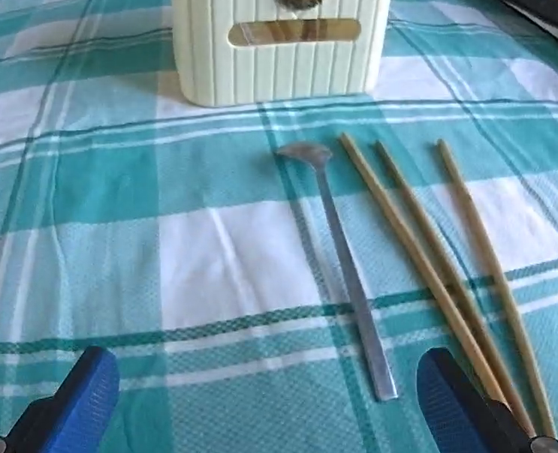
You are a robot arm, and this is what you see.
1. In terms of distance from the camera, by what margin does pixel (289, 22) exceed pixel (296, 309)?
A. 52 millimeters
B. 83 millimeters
B
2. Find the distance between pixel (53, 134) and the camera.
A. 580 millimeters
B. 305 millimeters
B
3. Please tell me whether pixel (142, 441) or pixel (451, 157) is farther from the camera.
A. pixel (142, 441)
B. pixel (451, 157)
B
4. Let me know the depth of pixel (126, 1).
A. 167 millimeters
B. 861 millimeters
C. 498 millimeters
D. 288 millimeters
C
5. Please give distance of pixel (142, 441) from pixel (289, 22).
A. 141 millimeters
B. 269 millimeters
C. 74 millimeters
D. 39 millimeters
B
